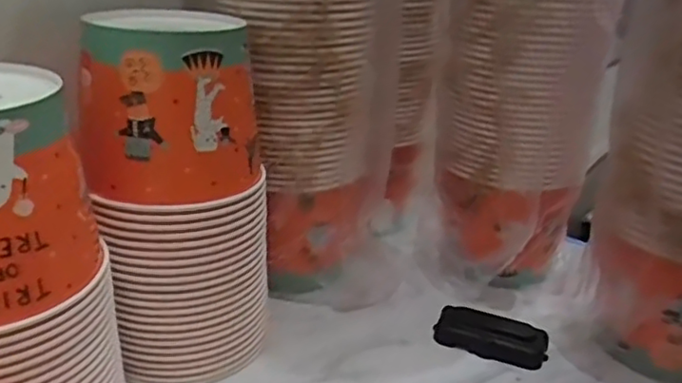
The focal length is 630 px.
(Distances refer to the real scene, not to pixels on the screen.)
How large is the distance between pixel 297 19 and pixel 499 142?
0.804ft

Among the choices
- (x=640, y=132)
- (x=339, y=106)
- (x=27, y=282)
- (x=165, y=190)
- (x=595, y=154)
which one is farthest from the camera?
(x=595, y=154)

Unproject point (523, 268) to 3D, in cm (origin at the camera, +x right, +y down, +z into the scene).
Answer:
(21.1, 8.9, 73.3)

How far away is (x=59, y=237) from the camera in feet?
1.344

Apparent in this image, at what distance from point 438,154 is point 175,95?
342mm

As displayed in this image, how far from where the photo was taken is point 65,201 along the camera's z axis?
0.414 metres

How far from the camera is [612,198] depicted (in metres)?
0.592

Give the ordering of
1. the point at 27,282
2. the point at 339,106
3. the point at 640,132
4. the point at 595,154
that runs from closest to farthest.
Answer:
the point at 27,282
the point at 640,132
the point at 339,106
the point at 595,154

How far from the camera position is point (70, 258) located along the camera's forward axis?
1.381 ft

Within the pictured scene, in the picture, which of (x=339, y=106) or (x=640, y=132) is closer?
(x=640, y=132)

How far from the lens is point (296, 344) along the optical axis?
0.623 m

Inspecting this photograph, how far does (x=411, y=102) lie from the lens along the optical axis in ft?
2.556

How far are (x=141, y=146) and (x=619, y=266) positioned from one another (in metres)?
0.428

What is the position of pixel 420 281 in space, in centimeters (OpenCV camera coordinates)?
(9.4, 10.6, 74.3)

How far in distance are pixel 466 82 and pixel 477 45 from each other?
0.130 feet

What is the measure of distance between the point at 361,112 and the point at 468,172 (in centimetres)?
14.6

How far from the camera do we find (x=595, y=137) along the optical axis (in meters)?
0.919

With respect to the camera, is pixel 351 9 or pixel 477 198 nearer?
pixel 351 9

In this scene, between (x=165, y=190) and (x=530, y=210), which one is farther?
(x=530, y=210)

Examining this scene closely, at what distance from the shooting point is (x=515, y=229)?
2.177 ft

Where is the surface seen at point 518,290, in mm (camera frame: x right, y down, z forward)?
(204, 113, 727)

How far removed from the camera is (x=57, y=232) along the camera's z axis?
0.408 m

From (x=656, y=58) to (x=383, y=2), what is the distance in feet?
0.856
